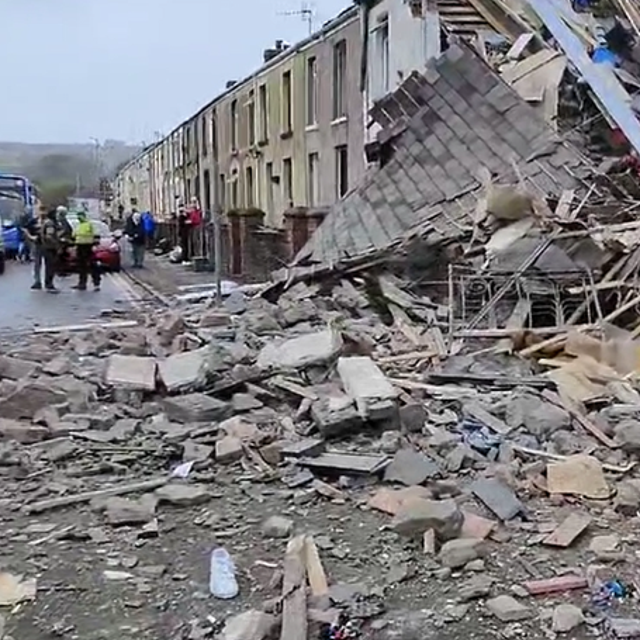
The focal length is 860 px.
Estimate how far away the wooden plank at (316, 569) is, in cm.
372.8
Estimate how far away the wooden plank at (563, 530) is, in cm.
409.8
